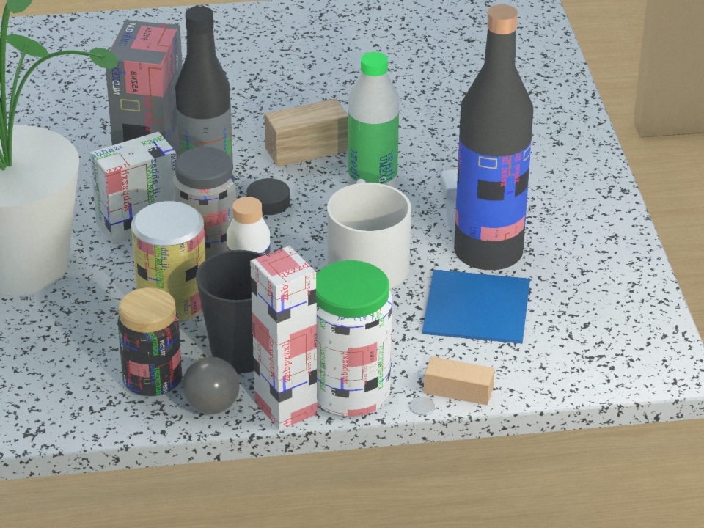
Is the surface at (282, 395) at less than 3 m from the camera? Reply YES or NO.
YES.
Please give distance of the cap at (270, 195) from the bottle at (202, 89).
0.15 m.
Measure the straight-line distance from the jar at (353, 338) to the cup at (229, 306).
0.14 m.
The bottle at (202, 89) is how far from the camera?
2.19 m.
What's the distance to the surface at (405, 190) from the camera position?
2.31 m.
